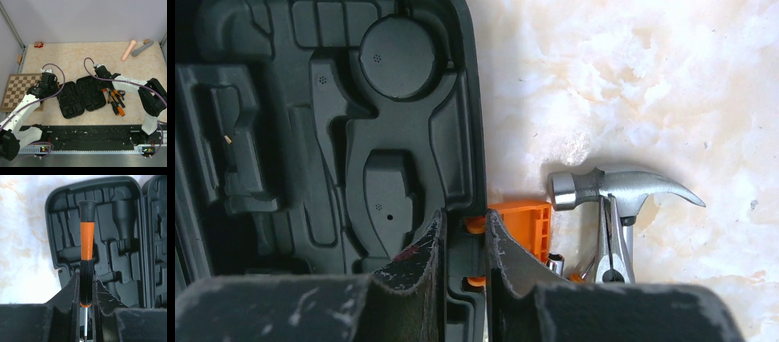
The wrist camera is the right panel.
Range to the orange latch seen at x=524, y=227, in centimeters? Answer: The camera is 16.8 centimeters from the orange latch seen at x=524, y=227.
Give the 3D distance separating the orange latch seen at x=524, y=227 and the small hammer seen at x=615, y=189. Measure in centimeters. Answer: Estimated: 5.1 centimeters.
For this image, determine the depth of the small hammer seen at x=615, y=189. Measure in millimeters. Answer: 152 millimeters from the camera.
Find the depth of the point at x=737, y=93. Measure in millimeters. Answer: It's about 152 millimeters away.
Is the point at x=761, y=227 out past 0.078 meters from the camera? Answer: Yes.
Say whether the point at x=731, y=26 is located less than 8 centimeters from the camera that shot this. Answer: No.
